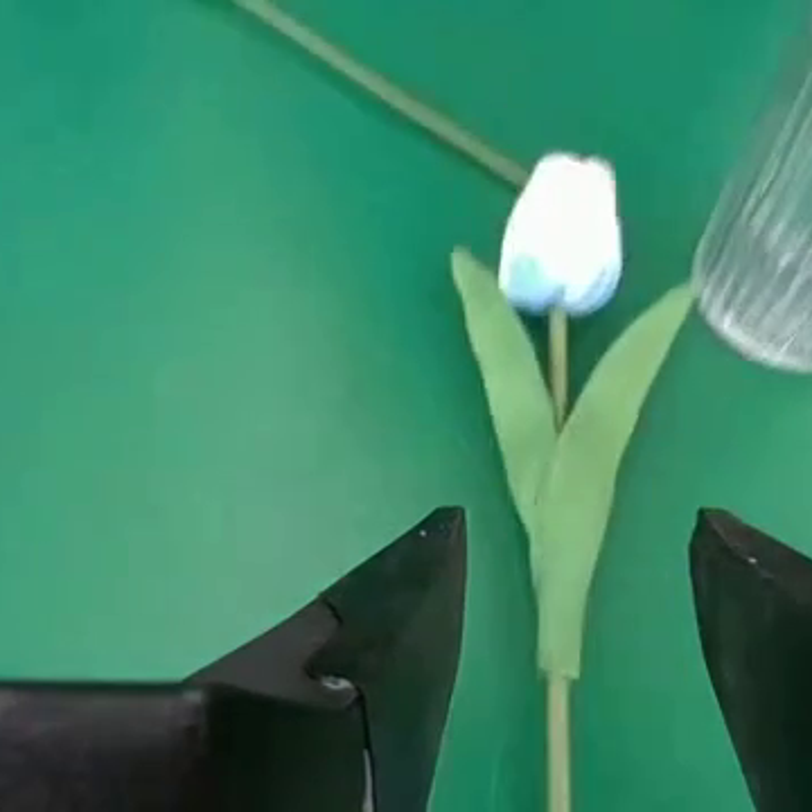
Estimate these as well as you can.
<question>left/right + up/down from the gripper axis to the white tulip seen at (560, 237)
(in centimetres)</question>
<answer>You'd move 0.7 cm right and 3.2 cm up.</answer>
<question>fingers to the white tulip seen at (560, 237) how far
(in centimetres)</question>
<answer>I estimate 11.1 cm.</answer>
